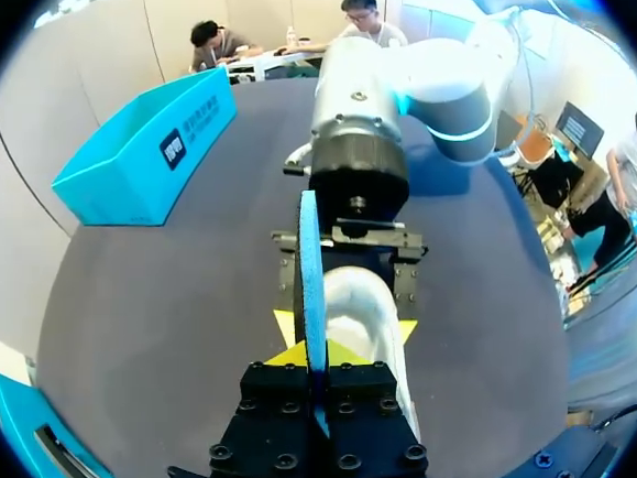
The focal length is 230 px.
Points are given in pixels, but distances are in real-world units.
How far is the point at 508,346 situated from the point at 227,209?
42.2 cm

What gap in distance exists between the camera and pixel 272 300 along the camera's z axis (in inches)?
9.47

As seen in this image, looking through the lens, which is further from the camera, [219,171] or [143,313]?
[219,171]

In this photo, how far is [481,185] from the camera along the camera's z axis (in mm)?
344

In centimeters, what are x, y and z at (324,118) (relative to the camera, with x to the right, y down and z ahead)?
(0.5, -11.3, 19.7)

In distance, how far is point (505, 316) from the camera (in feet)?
0.693

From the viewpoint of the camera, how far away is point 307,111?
1.606 ft

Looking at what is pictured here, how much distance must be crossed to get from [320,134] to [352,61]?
0.365 feet

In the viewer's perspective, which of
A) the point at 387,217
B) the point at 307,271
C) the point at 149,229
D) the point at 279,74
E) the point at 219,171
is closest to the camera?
the point at 307,271

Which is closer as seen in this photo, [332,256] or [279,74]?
[332,256]

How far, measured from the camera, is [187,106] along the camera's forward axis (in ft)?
1.027

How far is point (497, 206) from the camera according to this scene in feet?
1.036

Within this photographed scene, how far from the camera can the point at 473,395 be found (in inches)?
6.49

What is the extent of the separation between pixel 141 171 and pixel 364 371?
344 millimetres

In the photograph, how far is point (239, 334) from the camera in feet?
0.717

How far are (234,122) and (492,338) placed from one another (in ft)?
2.069

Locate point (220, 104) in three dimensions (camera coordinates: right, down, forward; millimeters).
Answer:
(-216, -302, 422)

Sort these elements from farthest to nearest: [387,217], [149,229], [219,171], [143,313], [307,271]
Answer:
[219,171] > [149,229] > [143,313] > [387,217] > [307,271]

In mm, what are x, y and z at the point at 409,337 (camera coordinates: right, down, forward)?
(95, 101, 212)

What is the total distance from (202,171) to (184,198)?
2.73 inches

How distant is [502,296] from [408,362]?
6.33 inches

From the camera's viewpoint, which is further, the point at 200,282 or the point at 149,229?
the point at 149,229

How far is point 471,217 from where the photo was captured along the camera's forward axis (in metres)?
0.301
